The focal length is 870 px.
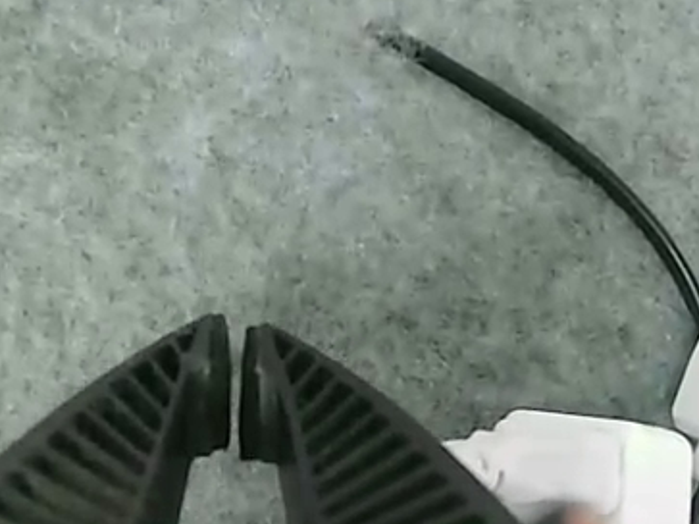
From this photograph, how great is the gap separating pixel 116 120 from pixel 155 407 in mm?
76

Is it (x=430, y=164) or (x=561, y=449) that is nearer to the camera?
(x=561, y=449)

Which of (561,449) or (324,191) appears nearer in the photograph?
(561,449)

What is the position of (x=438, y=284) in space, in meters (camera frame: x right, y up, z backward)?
(0.018, -0.004, -0.180)

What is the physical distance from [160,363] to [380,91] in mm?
86

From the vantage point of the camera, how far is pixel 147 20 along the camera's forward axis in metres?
0.173

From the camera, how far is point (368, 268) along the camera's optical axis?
17.6 cm

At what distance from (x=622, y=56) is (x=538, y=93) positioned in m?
0.023

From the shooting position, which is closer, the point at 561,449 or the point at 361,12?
the point at 561,449

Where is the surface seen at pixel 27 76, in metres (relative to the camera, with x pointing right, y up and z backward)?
(-0.063, 0.036, -0.165)

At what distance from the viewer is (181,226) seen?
6.62 inches

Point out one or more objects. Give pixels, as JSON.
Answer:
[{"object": "cable", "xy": [561, 141]}]

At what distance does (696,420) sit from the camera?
170mm

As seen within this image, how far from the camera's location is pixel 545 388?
18.2 cm

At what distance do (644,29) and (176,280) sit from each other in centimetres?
12.0

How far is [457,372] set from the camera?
178 mm

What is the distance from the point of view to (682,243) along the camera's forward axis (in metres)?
0.195

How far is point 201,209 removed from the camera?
0.170 m
